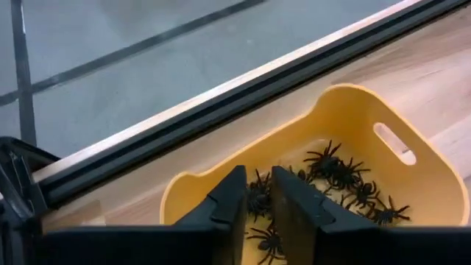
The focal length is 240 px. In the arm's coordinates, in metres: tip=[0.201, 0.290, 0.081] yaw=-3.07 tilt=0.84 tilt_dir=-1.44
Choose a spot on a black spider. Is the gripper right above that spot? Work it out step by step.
Black spider: pixel (257, 204)
Where the gripper would land: (258, 207)
Gap right in the picture ≈ -0.001 m
Gap up in the picture ≈ 0.003 m
Picture right, in the arm's axes = (cos(yaw), sin(yaw)) = (cos(-3.07), sin(-3.07)) = (-0.997, -0.072)
Picture up, in the arm's axes = (-sin(yaw), cos(yaw)) = (0.072, -0.997)
Move = gap right * picture right + gap up * picture up = -0.001 * (-0.997, -0.072) + 0.003 * (0.072, -0.997) = (0.001, -0.003) m
Goal = tip + move = (0.201, 0.290) + (0.001, -0.003) = (0.202, 0.287) m
Distance to move = sqrt(0.001^2 + (-0.003)^2) = 0.003 m
Lined up (within 0.02 m)? 0.003 < 0.02, so yes
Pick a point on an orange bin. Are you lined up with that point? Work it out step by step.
Orange bin: pixel (353, 110)
Where the gripper would land: (258, 207)
Gap right in the picture ≈ 0.068 m
Gap up in the picture ≈ 0.058 m
Picture right, in the arm's axes = (cos(yaw), sin(yaw)) = (cos(-3.07), sin(-3.07)) = (-0.997, -0.072)
Picture up, in the arm's axes = (-sin(yaw), cos(yaw)) = (0.072, -0.997)
Move = gap right * picture right + gap up * picture up = 0.068 * (-0.997, -0.072) + 0.058 * (0.072, -0.997) = (-0.064, -0.063) m
Goal = tip + move = (0.201, 0.290) + (-0.064, -0.063) = (0.137, 0.227) m
Distance to move = sqrt((-0.064)^2 + (-0.063)^2) = 0.090 m
Lined up (within 0.02 m)? 0.090 >= 0.02, so no
